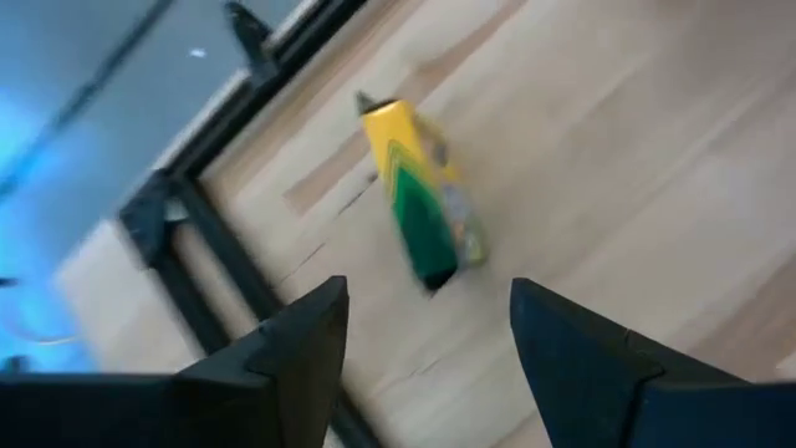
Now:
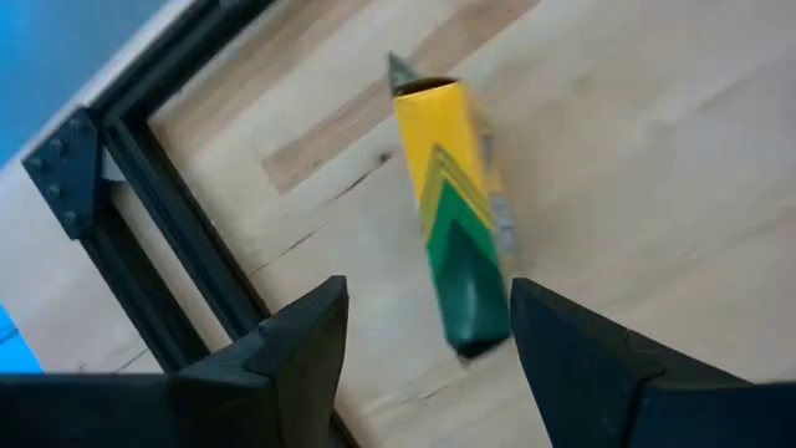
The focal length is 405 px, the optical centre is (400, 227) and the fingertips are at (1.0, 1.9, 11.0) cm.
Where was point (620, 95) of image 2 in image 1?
[536, 107]
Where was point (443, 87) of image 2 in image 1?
[392, 103]
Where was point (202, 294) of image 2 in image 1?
[240, 304]
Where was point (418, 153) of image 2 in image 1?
[380, 148]
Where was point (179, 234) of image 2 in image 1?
[225, 257]
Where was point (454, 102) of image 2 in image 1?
[400, 111]
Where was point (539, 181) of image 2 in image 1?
[487, 177]
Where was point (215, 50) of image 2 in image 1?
[247, 121]
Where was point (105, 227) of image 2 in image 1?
[170, 257]
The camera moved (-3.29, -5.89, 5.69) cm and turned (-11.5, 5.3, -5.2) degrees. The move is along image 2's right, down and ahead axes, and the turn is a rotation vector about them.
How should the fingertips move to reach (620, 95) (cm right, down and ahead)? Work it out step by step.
In image 1: (536, 107)
Lens distortion: small
With the camera's turn undone = (536, 107) rotated by (11.5, -5.3, 5.2) degrees = (519, 29)
Parallax in x = 519 - 620 = -101 px
Pixels from centre = 519 - 400 = 119 px
Depth = (focal length · move right - pixels from centre · move ahead) / parallax = (405 · (-3.29) - 119 · 5.69) / (-101) = (-1332.45 - 677.11) / (-101) = -2009.56 / (-101) = 19.9 cm
Right of the camera = (x - centre x) · depth / focal length = (620 - 400) · 19.9 / 405 = 10.8 cm
Down from the camera = (y - centre y) · depth / focal length = (95 - 227) · 19.9 / 405 = -6.5 cm
From the fingertips = (right, down, depth) - fingertips = (10.8, -6.5, 19.9) - (1.0, 1.9, 11.0) = (9.8, -8.4, 8.9) cm
Would closing now pinch that exact spot? no
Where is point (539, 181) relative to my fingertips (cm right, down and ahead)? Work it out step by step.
In image 1: (487, 177)
Lens distortion: small
With the camera's turn undone = (487, 177) rotated by (11.5, -5.3, 5.2) degrees = (459, 100)
Parallax in y = 100 - 181 = -81 px
Pixels from centre = 100 - 227 = -127 px
Depth = (focal length · move down - pixels from centre · move ahead) / parallax = (405 · (-5.89) - (-127) · 5.69) / (-81) = (-2385.45 - (-722.63)) / (-81) = -1662.82 / (-81) = 20.5 cm
Right of the camera = (x - centre x) · depth / focal length = (539 - 400) · 20.5 / 405 = 7.0 cm
Down from the camera = (y - centre y) · depth / focal length = (181 - 227) · 20.5 / 405 = -2.3 cm
From the fingertips = (right, down, depth) - fingertips = (7.0, -2.3, 20.5) - (1.0, 1.9, 11.0) = (6.0, -4.2, 9.5) cm
Would closing now pinch that exact spot? no
